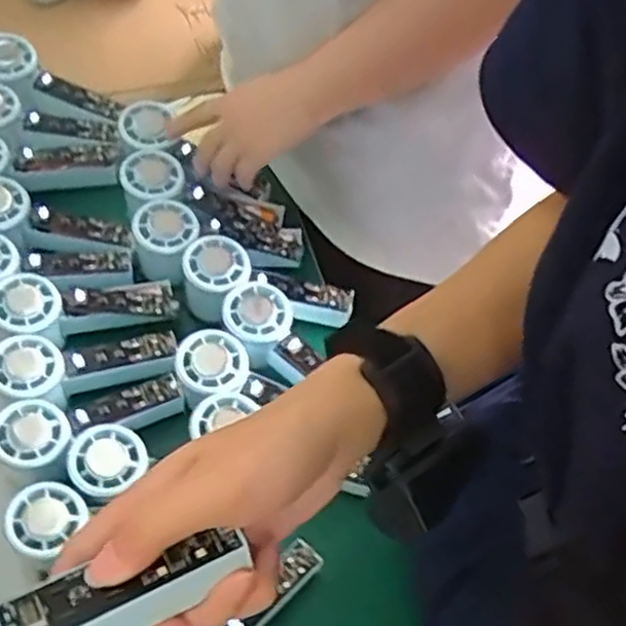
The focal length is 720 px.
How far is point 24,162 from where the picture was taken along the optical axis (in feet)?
2.273

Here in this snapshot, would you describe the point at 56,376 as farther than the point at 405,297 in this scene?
No

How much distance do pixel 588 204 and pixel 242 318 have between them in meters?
0.370

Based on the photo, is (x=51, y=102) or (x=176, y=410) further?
(x=51, y=102)

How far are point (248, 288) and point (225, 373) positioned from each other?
8.1 cm

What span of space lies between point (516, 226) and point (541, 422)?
0.129 meters

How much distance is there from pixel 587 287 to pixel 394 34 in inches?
13.43

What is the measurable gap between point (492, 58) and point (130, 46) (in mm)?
658

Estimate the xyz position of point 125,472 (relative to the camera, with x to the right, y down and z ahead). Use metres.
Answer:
(-0.141, 0.120, 0.524)

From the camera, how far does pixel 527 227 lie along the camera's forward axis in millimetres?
390

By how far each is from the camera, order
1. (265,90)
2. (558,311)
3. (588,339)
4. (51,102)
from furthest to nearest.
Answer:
(51,102) > (265,90) > (558,311) > (588,339)

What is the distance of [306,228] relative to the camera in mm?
695

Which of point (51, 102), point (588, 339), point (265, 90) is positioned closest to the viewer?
point (588, 339)

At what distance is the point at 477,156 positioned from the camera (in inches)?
23.52

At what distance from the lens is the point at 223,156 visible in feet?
2.158

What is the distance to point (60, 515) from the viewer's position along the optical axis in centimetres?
50.1

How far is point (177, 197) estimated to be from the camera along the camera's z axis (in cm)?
67.2

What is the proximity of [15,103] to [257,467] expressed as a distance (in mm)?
571

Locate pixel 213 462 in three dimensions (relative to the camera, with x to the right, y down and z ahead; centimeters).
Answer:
(-3.8, 5.7, 26.7)

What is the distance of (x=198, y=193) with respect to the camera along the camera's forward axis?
67.6 centimetres

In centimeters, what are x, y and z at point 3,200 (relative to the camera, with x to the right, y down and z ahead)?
(-26.9, -9.3, 64.6)

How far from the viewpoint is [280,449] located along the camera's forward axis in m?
0.272

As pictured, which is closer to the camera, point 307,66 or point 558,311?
point 558,311
